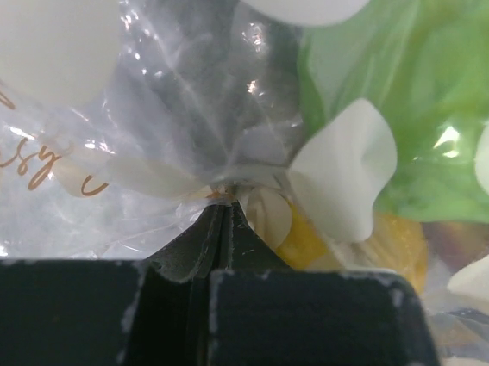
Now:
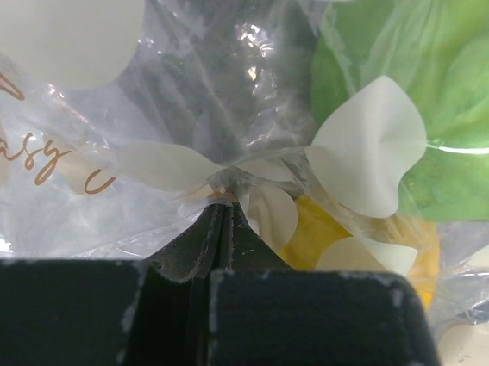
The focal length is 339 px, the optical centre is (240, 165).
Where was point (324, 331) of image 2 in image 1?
on the gripper
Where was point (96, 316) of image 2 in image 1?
on the gripper
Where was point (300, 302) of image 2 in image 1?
on the gripper
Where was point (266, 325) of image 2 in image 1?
on the gripper
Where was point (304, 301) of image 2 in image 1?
on the gripper
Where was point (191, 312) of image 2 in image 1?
on the gripper
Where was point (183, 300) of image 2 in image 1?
on the gripper
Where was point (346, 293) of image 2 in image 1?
on the gripper
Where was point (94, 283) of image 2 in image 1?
on the gripper
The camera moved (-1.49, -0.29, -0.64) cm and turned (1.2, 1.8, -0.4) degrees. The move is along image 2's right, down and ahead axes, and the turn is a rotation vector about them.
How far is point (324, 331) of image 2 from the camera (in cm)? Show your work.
Match in image 1: it moves with the camera, so can't triangulate
Depth by eye: about 3.0 cm
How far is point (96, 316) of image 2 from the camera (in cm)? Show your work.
Match in image 1: it moves with the camera, so can't triangulate
Depth by eye: about 3.1 cm
